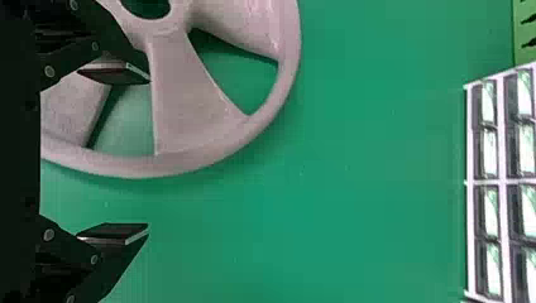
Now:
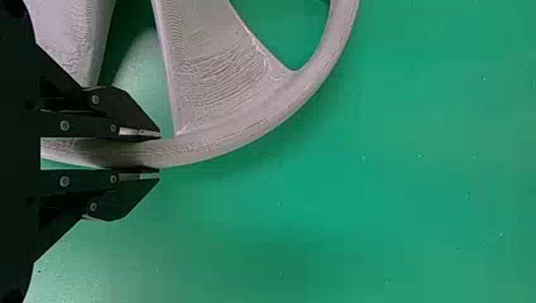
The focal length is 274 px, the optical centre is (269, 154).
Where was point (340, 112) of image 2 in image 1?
[285, 140]
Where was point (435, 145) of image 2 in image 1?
[360, 166]
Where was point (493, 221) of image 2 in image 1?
[408, 225]
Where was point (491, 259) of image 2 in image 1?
[408, 255]
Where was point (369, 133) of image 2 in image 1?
[308, 156]
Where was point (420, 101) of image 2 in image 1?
[347, 132]
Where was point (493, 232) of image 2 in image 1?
[409, 234]
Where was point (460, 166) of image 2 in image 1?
[380, 181]
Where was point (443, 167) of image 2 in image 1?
[366, 182]
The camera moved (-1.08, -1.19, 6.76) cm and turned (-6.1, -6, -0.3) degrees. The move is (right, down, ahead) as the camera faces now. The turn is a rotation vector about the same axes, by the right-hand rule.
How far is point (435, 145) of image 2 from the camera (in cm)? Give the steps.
Same point in image 1: (360, 166)
Lens distortion: small
Without the rotation = (360, 166) rotated by (6.1, 6, 0.3) degrees = (393, 137)
Disparity in x = 393 - 435 = -42 px
Pixels from centre = 393 - 269 = 124 px
Depth = (focal length * move right - pixels from centre * move ahead) / disparity = (274 * (-1.08) - 124 * 6.76) / (-42) = (-295.92 - 838.24) / (-42) = -1134.16 / (-42) = 27.0 cm
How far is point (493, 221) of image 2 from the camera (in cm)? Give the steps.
Same point in image 1: (408, 225)
Lens distortion: small
Without the rotation = (408, 225) rotated by (6.1, 6, 0.3) degrees = (442, 199)
Disparity in x = 442 - 493 = -51 px
Pixels from centre = 442 - 269 = 173 px
Depth = (focal length * move right - pixels from centre * move ahead) / disparity = (274 * (-1.08) - 173 * 6.76) / (-51) = (-295.92 - 1169.48) / (-51) = -1465.4 / (-51) = 28.7 cm
